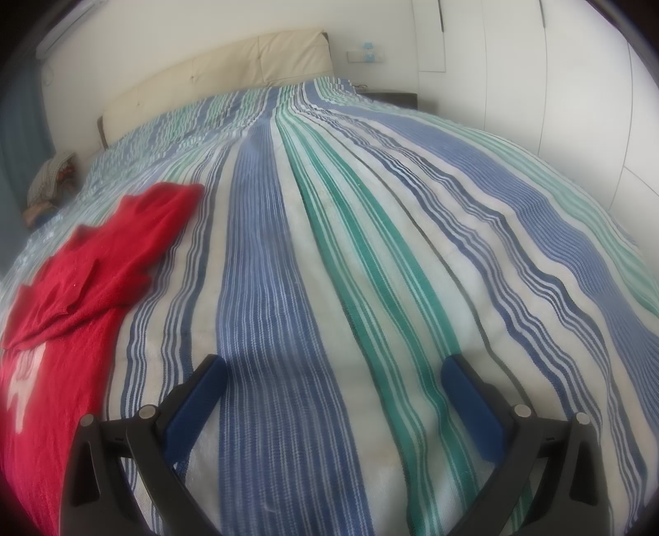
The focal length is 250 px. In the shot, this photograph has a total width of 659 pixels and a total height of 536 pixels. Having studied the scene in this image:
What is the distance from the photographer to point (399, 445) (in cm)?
7.2

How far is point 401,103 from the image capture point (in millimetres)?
1112

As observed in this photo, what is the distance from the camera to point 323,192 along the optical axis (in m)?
0.19

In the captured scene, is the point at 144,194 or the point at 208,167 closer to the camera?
the point at 144,194

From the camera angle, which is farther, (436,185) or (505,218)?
(436,185)

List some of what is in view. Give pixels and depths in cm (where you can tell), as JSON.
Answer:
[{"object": "bedspread", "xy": [370, 256], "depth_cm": 14.1}, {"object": "cream headboard", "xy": [231, 69]}]

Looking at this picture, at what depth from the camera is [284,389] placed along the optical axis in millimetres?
91

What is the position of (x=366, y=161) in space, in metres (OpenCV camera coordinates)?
(0.031, -0.111, 0.217)

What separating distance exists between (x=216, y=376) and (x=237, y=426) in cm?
2.2

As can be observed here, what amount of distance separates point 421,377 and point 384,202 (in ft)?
0.40

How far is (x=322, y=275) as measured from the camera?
0.447ft

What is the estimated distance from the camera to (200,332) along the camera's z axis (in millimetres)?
115

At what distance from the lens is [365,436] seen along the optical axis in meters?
0.07

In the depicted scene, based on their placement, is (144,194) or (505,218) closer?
(505,218)

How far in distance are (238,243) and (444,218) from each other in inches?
5.55

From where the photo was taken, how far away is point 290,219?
0.17 m

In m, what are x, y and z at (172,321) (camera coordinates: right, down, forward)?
(-0.090, 0.023, 0.120)

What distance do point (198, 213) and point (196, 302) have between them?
11.3 centimetres
